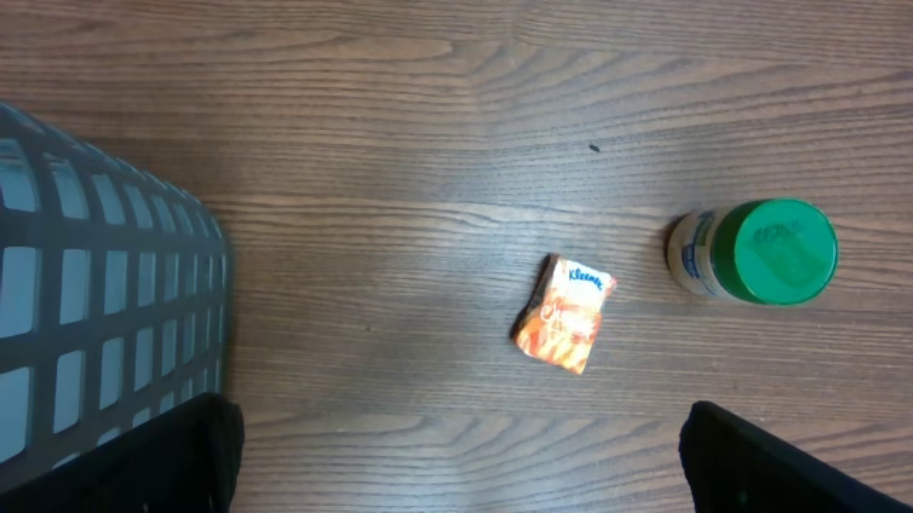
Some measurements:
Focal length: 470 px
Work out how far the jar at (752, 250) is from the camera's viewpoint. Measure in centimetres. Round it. 28
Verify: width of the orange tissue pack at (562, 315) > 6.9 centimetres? Nope
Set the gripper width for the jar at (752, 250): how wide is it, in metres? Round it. 0.06
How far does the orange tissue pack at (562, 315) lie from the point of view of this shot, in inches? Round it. 13
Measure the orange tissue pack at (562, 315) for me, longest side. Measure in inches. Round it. 3
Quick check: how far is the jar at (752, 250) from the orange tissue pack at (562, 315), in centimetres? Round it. 12
